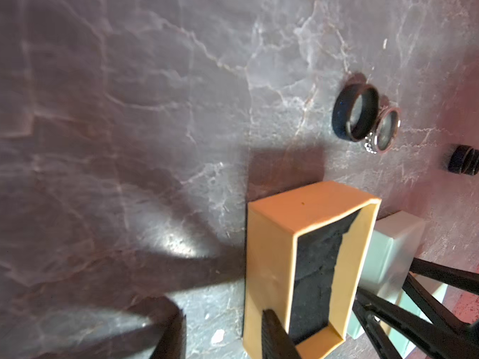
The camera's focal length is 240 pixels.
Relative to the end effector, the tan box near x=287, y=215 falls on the right.
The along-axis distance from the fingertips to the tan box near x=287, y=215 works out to 10 mm.
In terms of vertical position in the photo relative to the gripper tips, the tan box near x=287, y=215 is further up.
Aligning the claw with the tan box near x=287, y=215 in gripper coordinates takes 23 mm to the right and 41 mm up.
